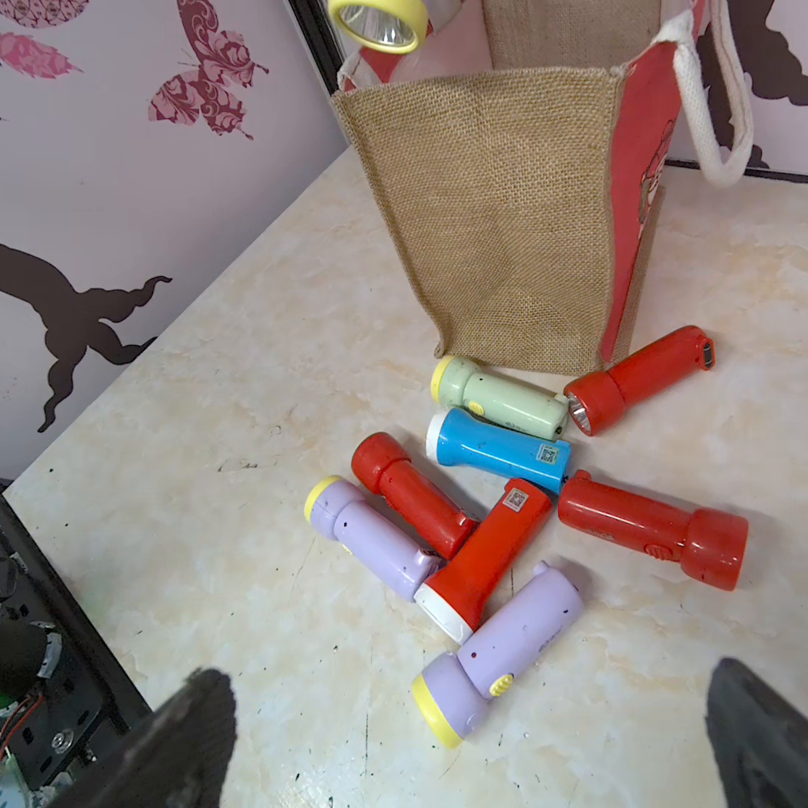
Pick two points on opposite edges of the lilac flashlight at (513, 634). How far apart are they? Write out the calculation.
True size ~ 12.0 cm
Opposite edges: (427, 721), (568, 580)
Apparent size = sqrt((568 - 427)**2 + (721 - 580)**2) = 199 px
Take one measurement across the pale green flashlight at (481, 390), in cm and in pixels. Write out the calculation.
True size ~ 12.3 cm
Opposite edges: (433, 374), (565, 420)
Apparent size = sqrt((565 - 433)**2 + (420 - 374)**2) = 140 px
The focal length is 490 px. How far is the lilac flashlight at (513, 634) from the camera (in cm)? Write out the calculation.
Depth = focal length * true size / apparent size = 490 * 12.0 / 199 = 29.5 cm
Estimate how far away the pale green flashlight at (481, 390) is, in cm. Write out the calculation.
Depth = focal length * true size / apparent size = 490 * 12.3 / 140 = 43.0 cm
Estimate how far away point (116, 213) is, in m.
0.635
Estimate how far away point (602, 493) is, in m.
0.351
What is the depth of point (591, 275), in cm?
36.2
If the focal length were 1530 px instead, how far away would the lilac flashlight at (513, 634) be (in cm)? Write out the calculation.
Depth = focal length * true size / apparent size = 1530 * 12.0 / 199 = 92.3 cm
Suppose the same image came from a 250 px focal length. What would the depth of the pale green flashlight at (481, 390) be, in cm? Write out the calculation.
Depth = focal length * true size / apparent size = 250 * 12.3 / 140 = 22.0 cm
